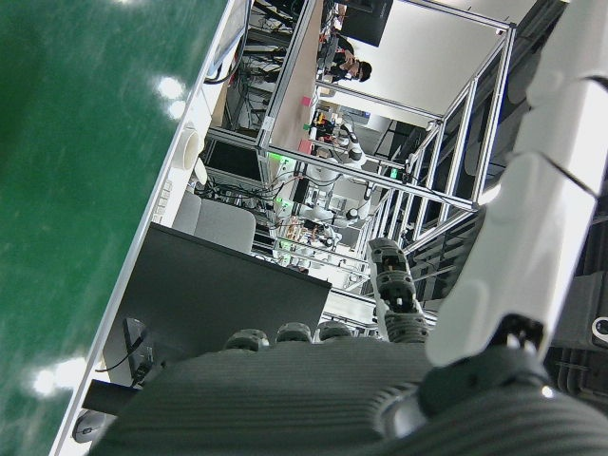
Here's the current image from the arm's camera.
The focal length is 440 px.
Along the camera's viewing axis, the spot at pixel (139, 60) is 191 millimeters out.
From the lens, the spot at pixel (514, 219) is about 75 millimeters away.
The spot at pixel (506, 270) lies at roughly 73 millimeters from the camera.
The spot at pixel (105, 269) has a depth from the camera of 221 millimeters.
In the depth comparison of the spot at pixel (413, 431) and the spot at pixel (20, 406), the closer one is the spot at pixel (413, 431).
The spot at pixel (506, 270) and the spot at pixel (105, 269) are 200 millimeters apart.
The range from the camera to the spot at pixel (13, 35) is 118 millimeters.
In the real scene, the spot at pixel (20, 406) and the spot at pixel (139, 60) are separated by 153 millimeters, point to point.
